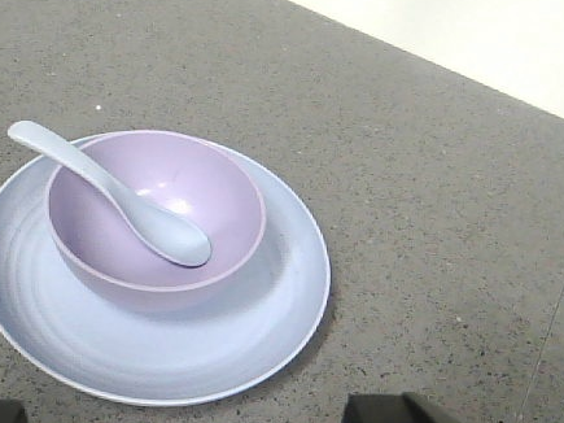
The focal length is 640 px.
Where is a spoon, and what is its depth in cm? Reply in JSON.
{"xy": [174, 236], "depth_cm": 43.2}
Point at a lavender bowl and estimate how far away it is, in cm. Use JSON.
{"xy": [179, 171], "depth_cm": 44.4}
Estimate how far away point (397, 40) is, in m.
0.64
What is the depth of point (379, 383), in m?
0.40
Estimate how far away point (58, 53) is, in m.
0.59
